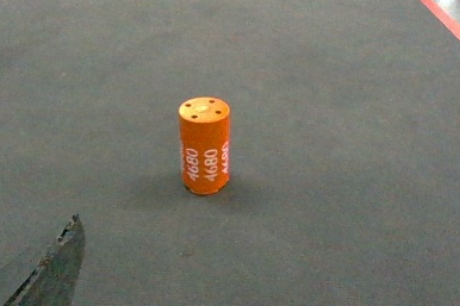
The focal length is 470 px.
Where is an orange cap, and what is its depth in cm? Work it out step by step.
Location: (206, 144)
Endpoints: (204, 97), (204, 194)
Span in pixels = 194 - 97 = 97 px
True span ≈ 9.1 cm
Depth = focal length * true span / span in pixels = 470 * 9.1 / 97 = 44.1 cm
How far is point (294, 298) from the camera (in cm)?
34.8
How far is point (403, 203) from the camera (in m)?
0.44
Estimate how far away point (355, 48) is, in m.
0.78
